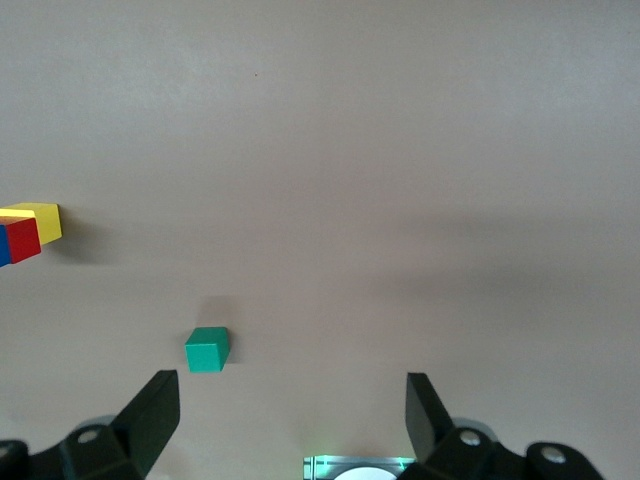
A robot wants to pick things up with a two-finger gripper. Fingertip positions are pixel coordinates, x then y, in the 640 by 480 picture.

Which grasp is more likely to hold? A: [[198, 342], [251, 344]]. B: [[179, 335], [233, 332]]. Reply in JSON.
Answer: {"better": "B", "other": "finger_hits_object"}

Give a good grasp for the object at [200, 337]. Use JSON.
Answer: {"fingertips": [[183, 346], [236, 350]]}

